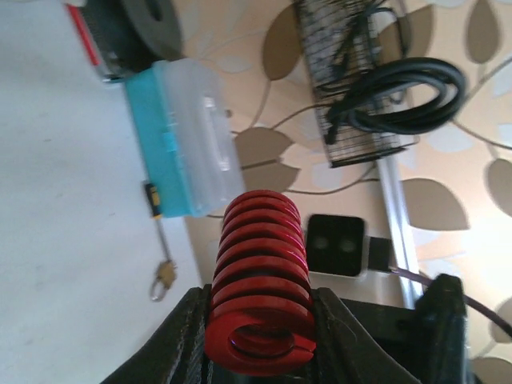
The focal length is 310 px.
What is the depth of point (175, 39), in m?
0.593
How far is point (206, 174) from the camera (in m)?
0.522
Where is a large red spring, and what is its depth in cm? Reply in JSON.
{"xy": [276, 295], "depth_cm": 7.9}
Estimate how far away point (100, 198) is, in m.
0.430
